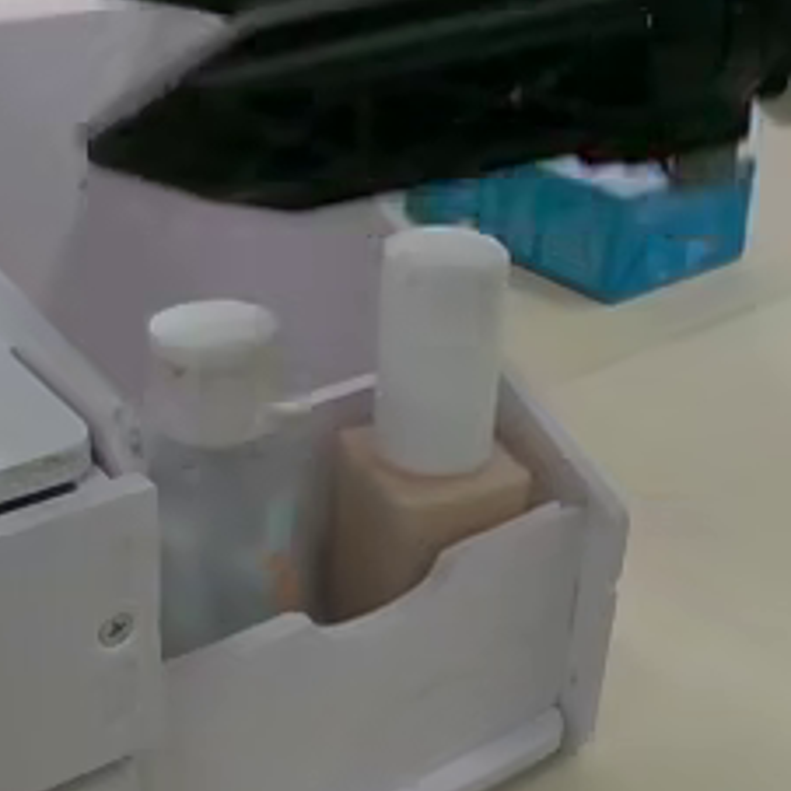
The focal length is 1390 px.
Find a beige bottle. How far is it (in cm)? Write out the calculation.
Pixel: (425, 474)
Opposite edges: (430, 229), (430, 565)
Apparent size = 565 − 229 = 336 px
Physical size ≈ 6.8 cm
Distance = focal length × physical size ÷ apparent size = 1390 × 6.8 ÷ 336 = 28.1 cm
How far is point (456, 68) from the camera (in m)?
0.186
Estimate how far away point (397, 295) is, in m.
0.263
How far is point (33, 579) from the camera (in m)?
0.199
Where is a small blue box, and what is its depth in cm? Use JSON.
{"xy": [617, 236], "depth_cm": 52.3}
